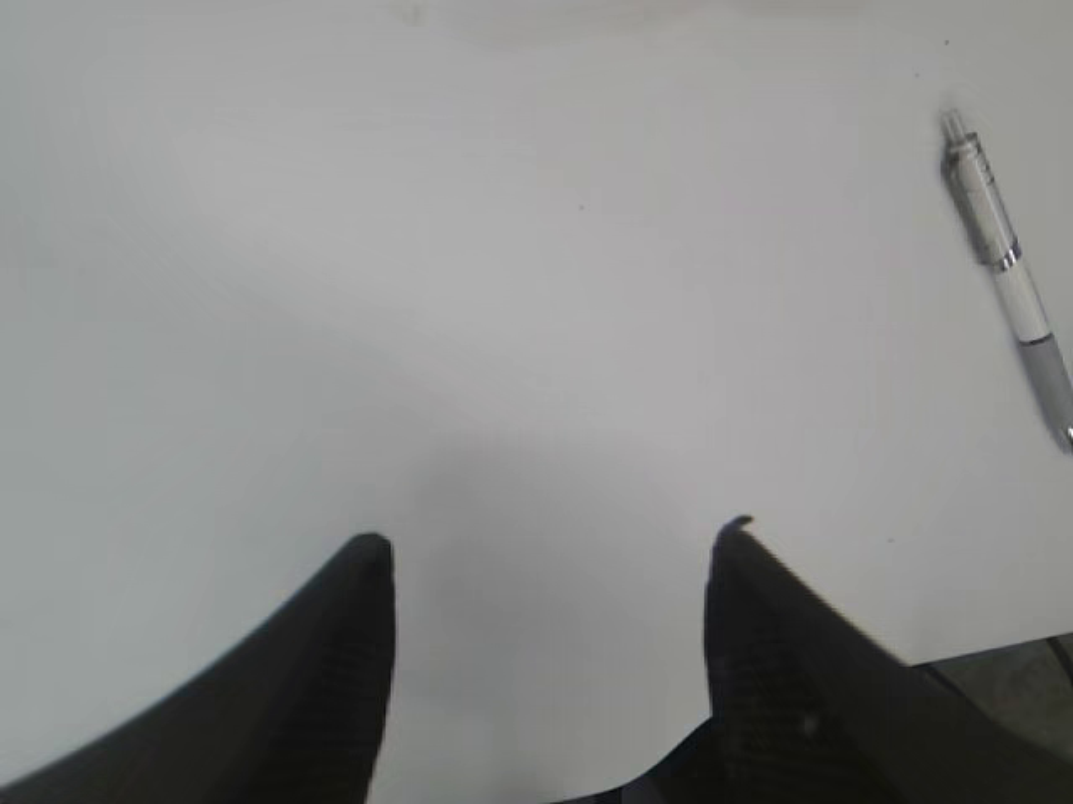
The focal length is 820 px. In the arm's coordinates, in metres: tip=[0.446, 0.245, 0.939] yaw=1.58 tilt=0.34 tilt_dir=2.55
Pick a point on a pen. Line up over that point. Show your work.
Pen: at (969, 176)
Going straight down, the gripper lands at: (448, 419)
Offset right in the picture ≈ 0.194 m
Offset up in the picture ≈ 0.090 m
Picture right, in the arm's axes = (cos(yaw), sin(yaw)) = (cos(1.58), sin(1.58)) = (-0.009, 1.000)
Picture up, in the arm's axes = (-sin(yaw), cos(yaw)) = (-1.000, -0.009)
Move = offset right * picture right + offset up * picture up = 0.194 * (-0.009, 1.000) + 0.090 * (-1.000, -0.009) = (-0.092, 0.193) m
New position = tip + move = (0.446, 0.245) + (-0.092, 0.193) = (0.354, 0.438) m
Length of the move = sqrt((-0.092)^2 + 0.193^2) = 0.214 m
Lined up to begin with (within 0.02 m)? 0.214 >= 0.02, so no
